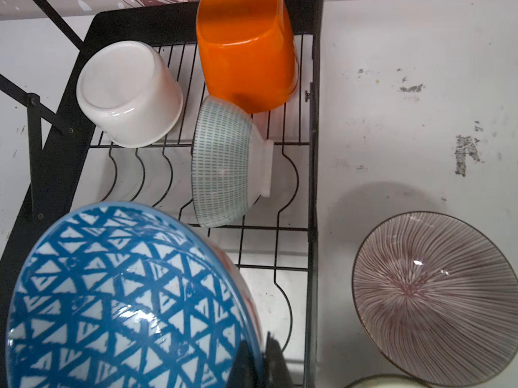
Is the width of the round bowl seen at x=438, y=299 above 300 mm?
No
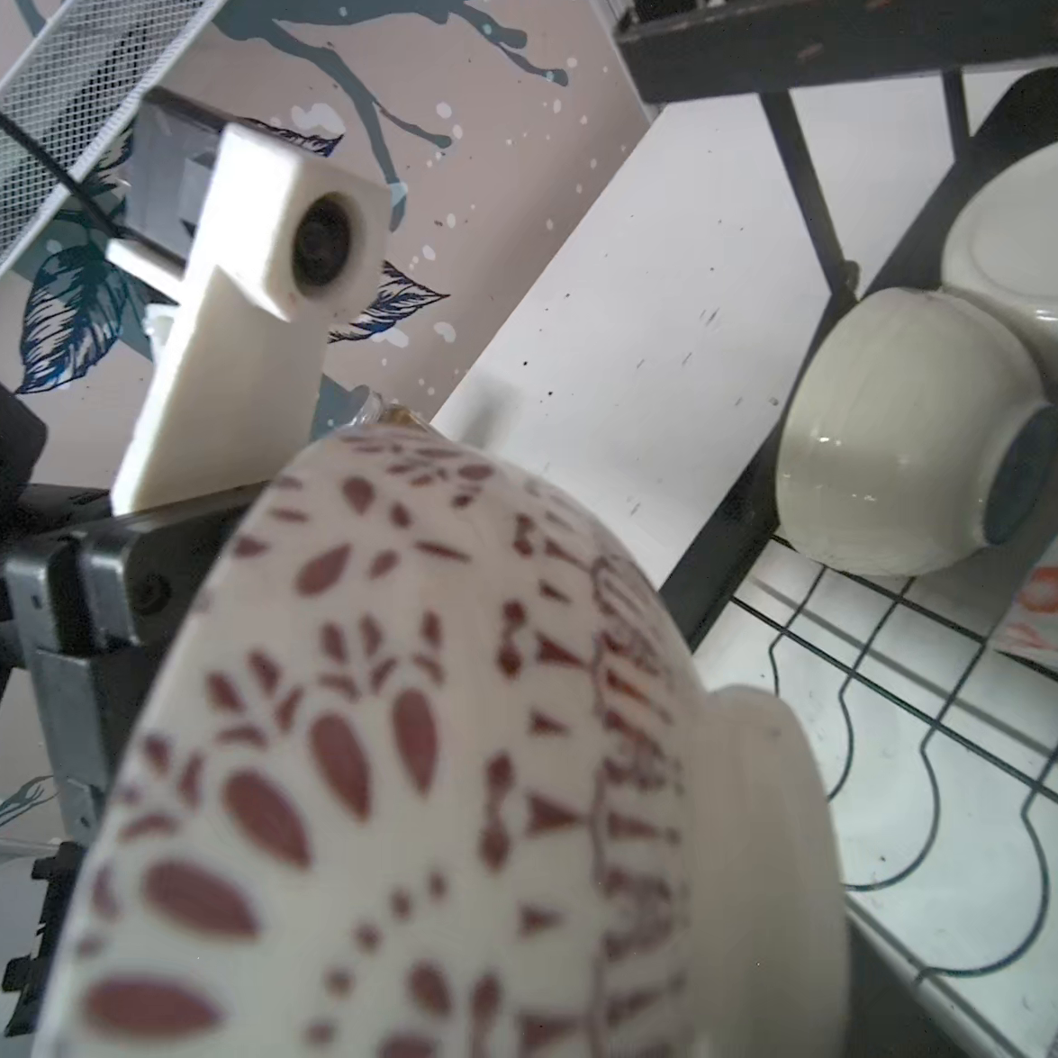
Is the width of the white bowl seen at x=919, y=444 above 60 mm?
Yes
